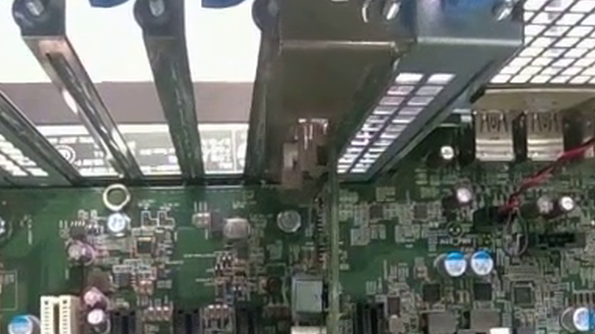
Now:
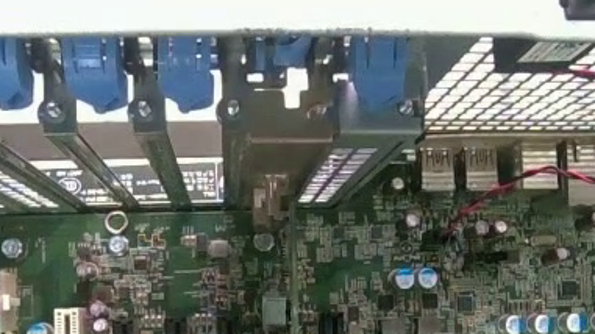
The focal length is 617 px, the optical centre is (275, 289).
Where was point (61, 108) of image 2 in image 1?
[45, 3]
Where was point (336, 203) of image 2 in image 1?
[374, 176]
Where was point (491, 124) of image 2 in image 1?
[566, 73]
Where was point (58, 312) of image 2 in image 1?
[45, 301]
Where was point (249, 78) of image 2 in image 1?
out of view
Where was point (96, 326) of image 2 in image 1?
[91, 318]
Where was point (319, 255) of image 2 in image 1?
[353, 237]
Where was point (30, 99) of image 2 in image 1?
out of view
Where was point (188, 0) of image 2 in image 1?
out of view
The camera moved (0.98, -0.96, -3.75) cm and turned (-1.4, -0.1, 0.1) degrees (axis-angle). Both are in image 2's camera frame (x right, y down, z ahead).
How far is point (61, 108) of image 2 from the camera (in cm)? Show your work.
In image 1: (45, 3)
Lens distortion: small
Without the rotation = (45, 3) rotated by (1.4, 0.1, -0.1) degrees = (43, -15)
Disparity in y = -15 − 108 = -123 px
Pixels from centre = -15 − 289 = -304 px
Depth = (focal length × move down − pixels from centre × move ahead) / disparity = (617 × (-0.96) − (-304) × (-3.75)) / (-123) = (-592.32 − 1140) / (-123) = -1732.32 / (-123) = 14.1 cm
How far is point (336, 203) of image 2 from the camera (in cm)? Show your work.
In image 1: (374, 176)
Lens distortion: small
Without the rotation = (374, 176) rotated by (1.4, 0.1, -0.1) degrees = (375, 160)
Disparity in y = 160 − 203 = -43 px
Pixels from centre = 160 − 289 = -129 px
Depth = (focal length × move down − pixels from centre × move ahead) / disparity = (617 × (-0.96) − (-129) × (-3.75)) / (-43) = (-592.32 − 483.75) / (-43) = -1076.07 / (-43) = 25.0 cm
